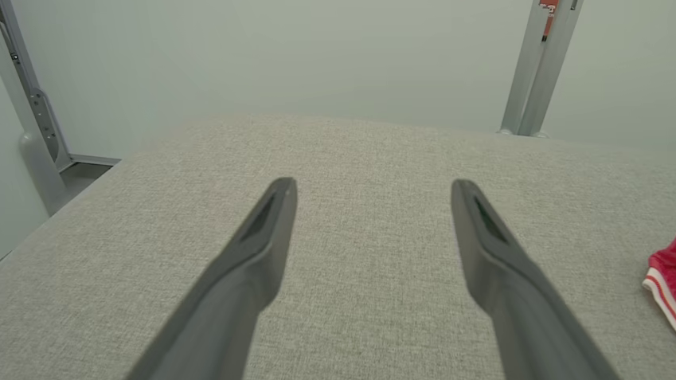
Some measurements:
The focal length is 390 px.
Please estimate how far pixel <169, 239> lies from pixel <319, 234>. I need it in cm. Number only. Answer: 10.7
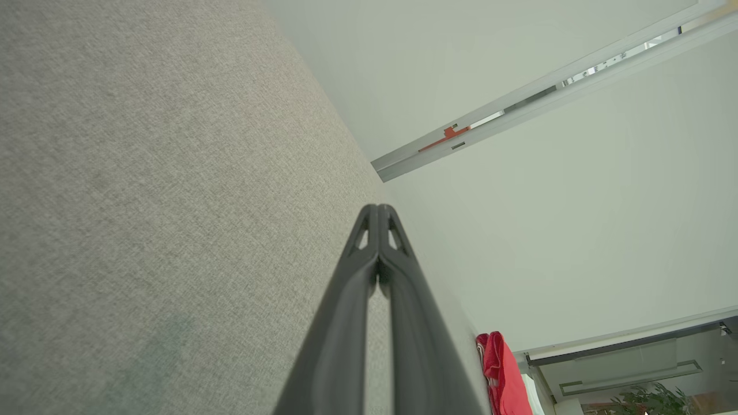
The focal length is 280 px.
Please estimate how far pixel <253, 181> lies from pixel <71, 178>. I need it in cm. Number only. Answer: 10.4
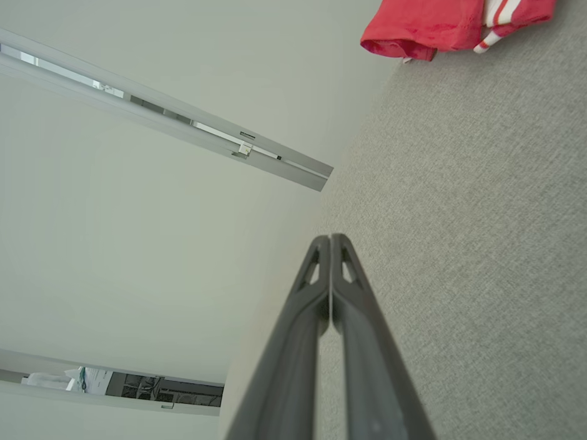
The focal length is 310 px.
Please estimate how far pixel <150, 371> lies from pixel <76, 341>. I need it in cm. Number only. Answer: 27.7
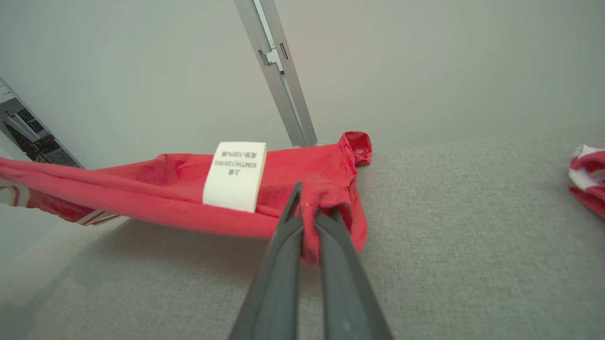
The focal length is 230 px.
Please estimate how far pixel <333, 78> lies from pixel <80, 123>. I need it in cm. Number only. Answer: 93.1
